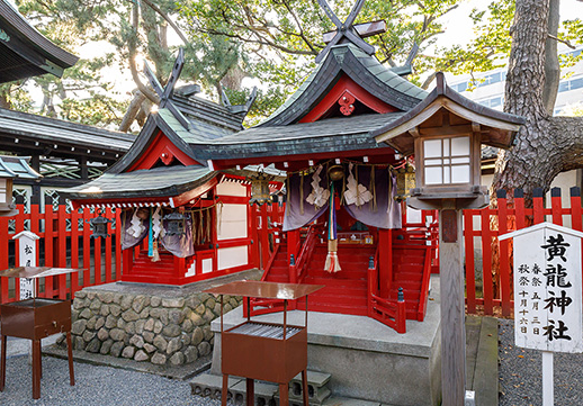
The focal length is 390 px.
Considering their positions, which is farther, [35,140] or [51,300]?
[35,140]

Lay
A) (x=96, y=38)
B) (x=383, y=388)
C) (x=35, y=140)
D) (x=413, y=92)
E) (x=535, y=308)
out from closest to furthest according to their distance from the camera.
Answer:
(x=535, y=308) → (x=383, y=388) → (x=413, y=92) → (x=35, y=140) → (x=96, y=38)

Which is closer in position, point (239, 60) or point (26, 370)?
point (26, 370)

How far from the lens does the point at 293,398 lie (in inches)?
179

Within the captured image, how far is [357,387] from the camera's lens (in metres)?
4.68

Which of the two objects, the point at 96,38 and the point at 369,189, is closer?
the point at 369,189

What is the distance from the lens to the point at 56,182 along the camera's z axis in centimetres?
1091

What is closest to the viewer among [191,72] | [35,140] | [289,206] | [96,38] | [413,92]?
[413,92]

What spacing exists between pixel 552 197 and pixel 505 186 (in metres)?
1.69

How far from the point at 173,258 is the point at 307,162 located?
136 inches

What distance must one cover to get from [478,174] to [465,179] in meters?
0.12

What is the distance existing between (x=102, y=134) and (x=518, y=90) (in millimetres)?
11970

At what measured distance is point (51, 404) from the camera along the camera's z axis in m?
5.26

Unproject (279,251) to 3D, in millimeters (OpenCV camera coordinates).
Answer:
(-206, 921, 7356)

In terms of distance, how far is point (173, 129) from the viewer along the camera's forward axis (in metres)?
7.98

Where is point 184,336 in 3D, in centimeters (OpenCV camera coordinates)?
(-183, 231, 680)

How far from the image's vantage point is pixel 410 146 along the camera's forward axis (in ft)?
13.3

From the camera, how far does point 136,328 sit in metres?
7.11

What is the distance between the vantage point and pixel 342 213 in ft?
23.5

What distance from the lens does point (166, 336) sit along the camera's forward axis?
6.80m

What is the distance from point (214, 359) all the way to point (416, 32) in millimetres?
13935

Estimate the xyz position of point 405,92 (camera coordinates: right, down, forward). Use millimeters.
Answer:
(1696, -1628, 5589)

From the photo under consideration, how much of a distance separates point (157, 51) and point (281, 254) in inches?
540
